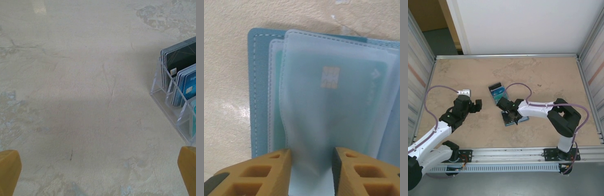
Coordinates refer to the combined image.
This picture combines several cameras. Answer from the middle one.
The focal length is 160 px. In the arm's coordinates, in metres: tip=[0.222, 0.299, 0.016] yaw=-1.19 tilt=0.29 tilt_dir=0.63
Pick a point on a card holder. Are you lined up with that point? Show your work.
Card holder: at (258, 94)
Going straight down, the gripper lands at: (313, 154)
Gap right in the image ≈ -0.031 m
Gap up in the image ≈ 0.036 m
Image right, in the arm's axes = (cos(yaw), sin(yaw)) = (cos(-1.19), sin(-1.19)) = (0.372, -0.928)
Image up, in the arm's axes = (-sin(yaw), cos(yaw)) = (0.928, 0.372)
Move = gap right × image right + gap up × image up = -0.031 × (0.372, -0.928) + 0.036 × (0.928, 0.372) = (0.022, 0.042) m
Goal = tip + move = (0.222, 0.299) + (0.022, 0.042) = (0.244, 0.341) m
Length of the move = √(0.022² + 0.042²) = 0.047 m
Lined up (within 0.02 m)? 0.047 ≥ 0.02, so no
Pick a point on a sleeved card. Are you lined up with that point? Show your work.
Sleeved card: at (354, 94)
Going straight down, the gripper lands at: (313, 154)
Gap right in the image ≈ 0.020 m
Gap up in the image ≈ 0.037 m
Image right, in the arm's axes = (cos(yaw), sin(yaw)) = (cos(-1.19), sin(-1.19)) = (0.372, -0.928)
Image up, in the arm's axes = (-sin(yaw), cos(yaw)) = (0.928, 0.372)
Move = gap right × image right + gap up × image up = 0.020 × (0.372, -0.928) + 0.037 × (0.928, 0.372) = (0.042, -0.005) m
Goal = tip + move = (0.222, 0.299) + (0.042, -0.005) = (0.264, 0.294) m
Length of the move = √(0.042² + (-0.005)²) = 0.042 m
Lined up (within 0.02 m)? 0.042 ≥ 0.02, so no
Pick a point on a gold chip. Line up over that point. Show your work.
Gold chip: at (331, 77)
Going straight down, the gripper lands at: (313, 154)
Gap right in the image ≈ 0.009 m
Gap up in the image ≈ 0.045 m
Image right, in the arm's axes = (cos(yaw), sin(yaw)) = (cos(-1.19), sin(-1.19)) = (0.372, -0.928)
Image up, in the arm's axes = (-sin(yaw), cos(yaw)) = (0.928, 0.372)
Move = gap right × image right + gap up × image up = 0.009 × (0.372, -0.928) + 0.045 × (0.928, 0.372) = (0.045, 0.008) m
Goal = tip + move = (0.222, 0.299) + (0.045, 0.008) = (0.267, 0.307) m
Length of the move = √(0.045² + 0.008²) = 0.046 m
Lined up already (within 0.02 m)? 0.046 ≥ 0.02, so no
